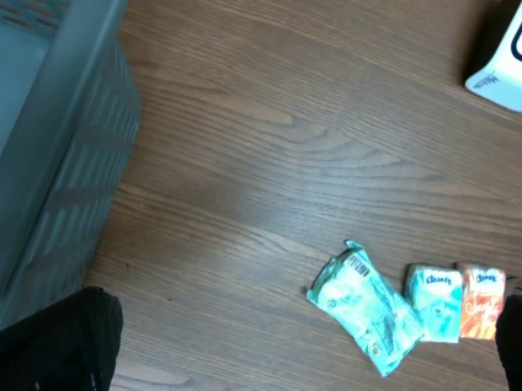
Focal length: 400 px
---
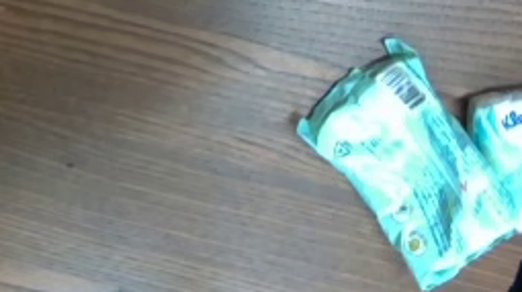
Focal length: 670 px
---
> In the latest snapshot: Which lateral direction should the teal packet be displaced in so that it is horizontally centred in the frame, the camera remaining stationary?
left
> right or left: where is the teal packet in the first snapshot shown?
right
